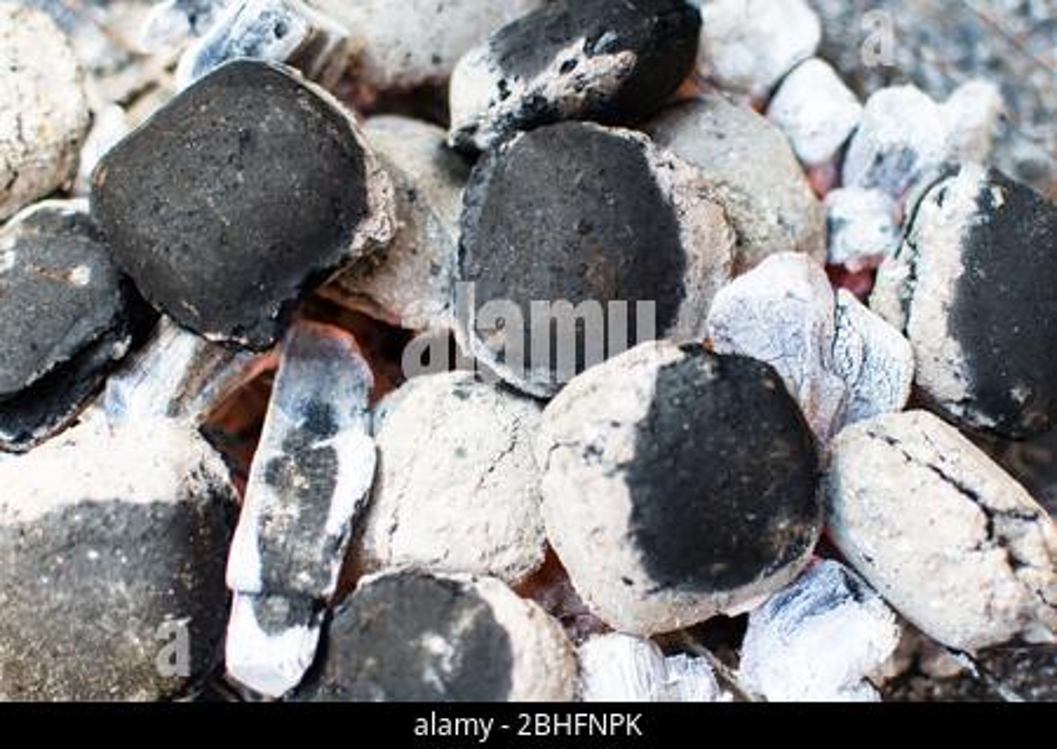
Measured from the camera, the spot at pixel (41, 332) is sixteen inches away.
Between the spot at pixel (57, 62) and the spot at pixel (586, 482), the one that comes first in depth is the spot at pixel (586, 482).
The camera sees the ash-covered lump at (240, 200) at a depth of sixteen inches.
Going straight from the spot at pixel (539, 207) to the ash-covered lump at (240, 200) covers two inches.
